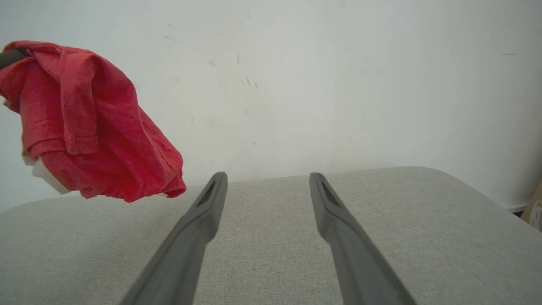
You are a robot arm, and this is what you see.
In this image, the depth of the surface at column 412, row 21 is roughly 46 cm.
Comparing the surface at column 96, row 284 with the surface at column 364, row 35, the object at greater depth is the surface at column 364, row 35.
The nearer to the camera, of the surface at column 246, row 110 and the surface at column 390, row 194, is the surface at column 390, row 194.
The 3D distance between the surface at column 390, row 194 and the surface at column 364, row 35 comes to 36 cm.
